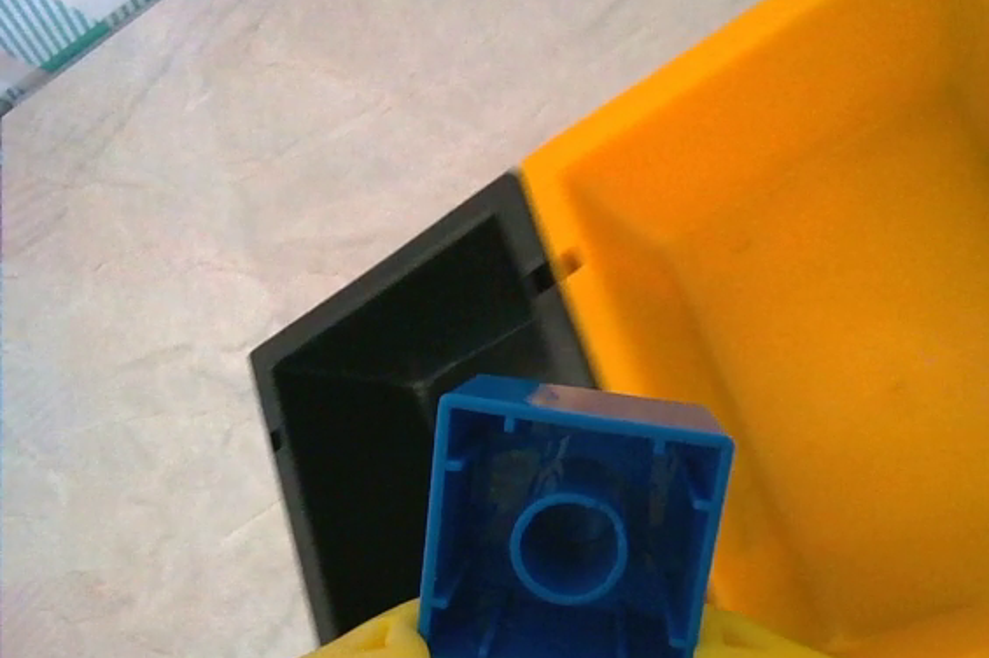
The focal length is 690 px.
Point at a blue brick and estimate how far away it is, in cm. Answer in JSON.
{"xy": [573, 538], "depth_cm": 9.1}
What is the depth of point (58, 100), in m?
0.485
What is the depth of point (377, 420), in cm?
26.1
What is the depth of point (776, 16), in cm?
16.7
